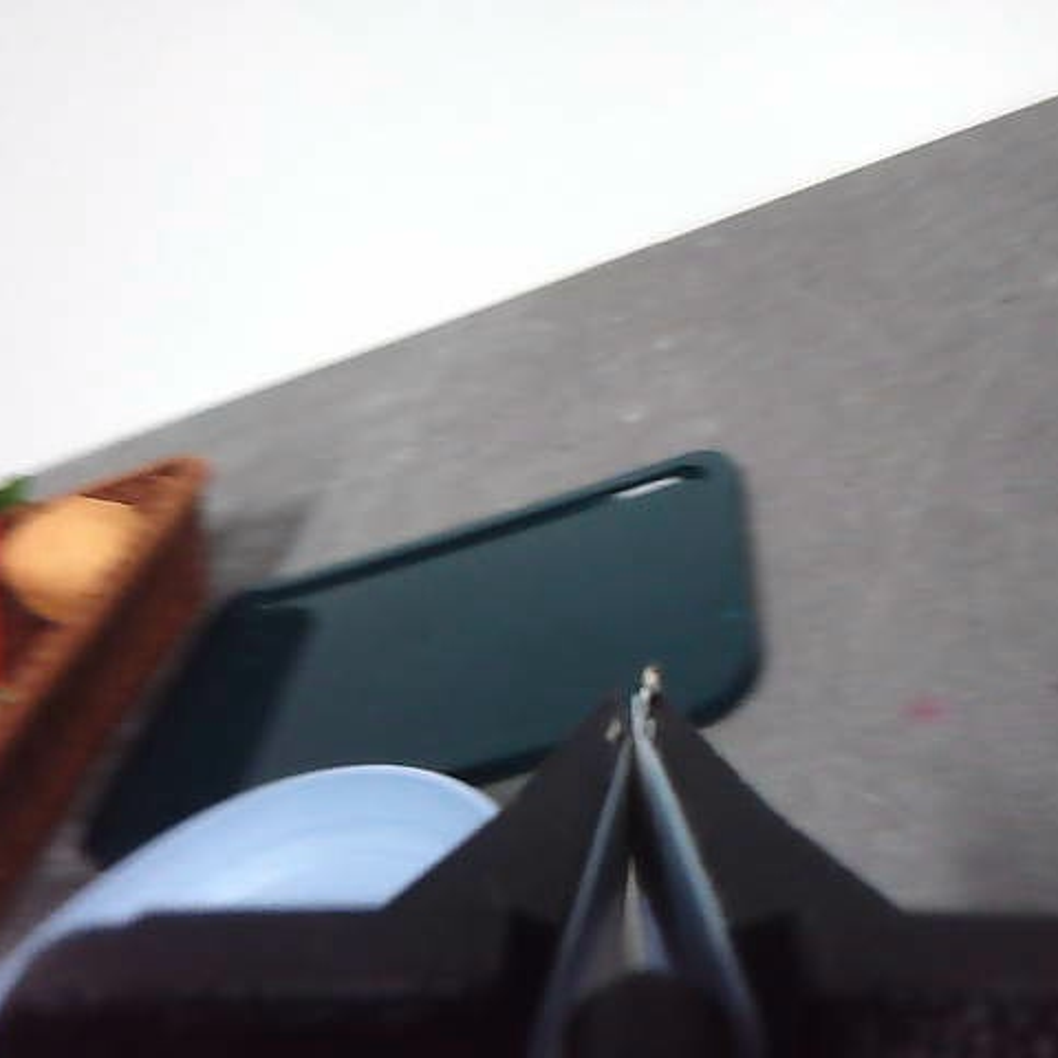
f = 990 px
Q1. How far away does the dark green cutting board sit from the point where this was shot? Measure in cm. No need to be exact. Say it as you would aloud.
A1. Thirty-eight centimetres.

